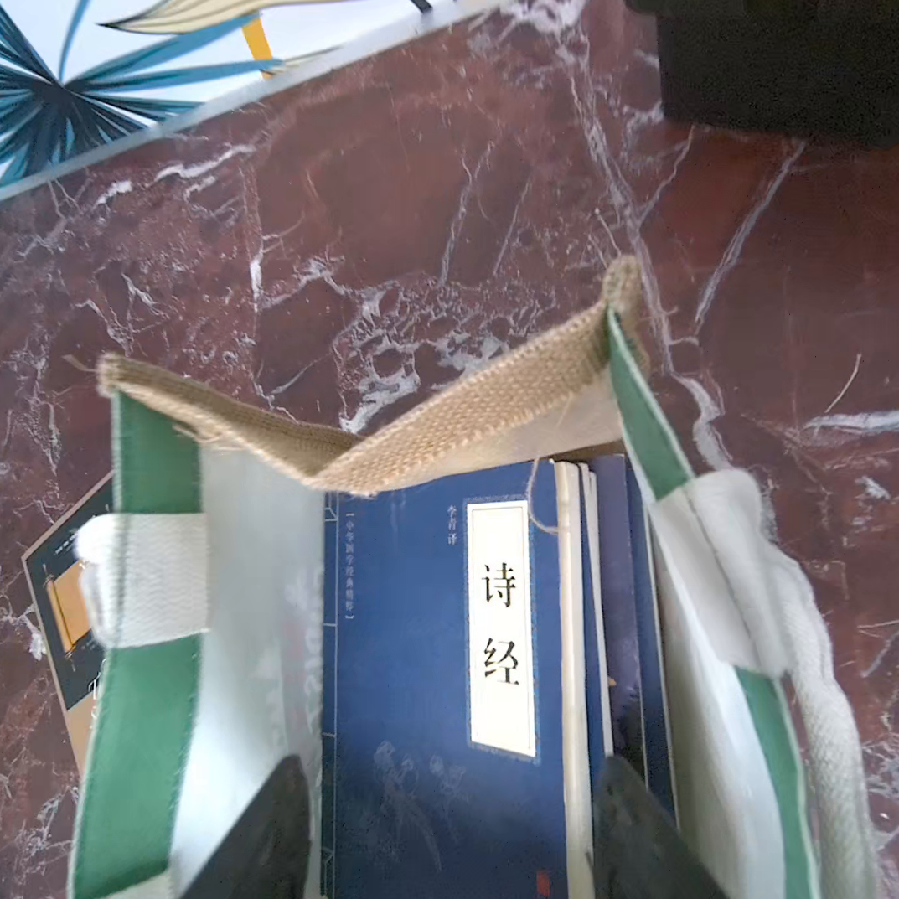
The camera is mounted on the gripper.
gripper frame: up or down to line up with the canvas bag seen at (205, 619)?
down
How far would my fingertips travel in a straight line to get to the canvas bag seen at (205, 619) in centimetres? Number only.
13.2
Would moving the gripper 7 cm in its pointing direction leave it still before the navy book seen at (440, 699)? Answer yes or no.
Yes
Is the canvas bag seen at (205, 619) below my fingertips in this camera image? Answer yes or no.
No
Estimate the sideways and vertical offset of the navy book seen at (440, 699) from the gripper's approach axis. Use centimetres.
0.4 left, 10.4 down
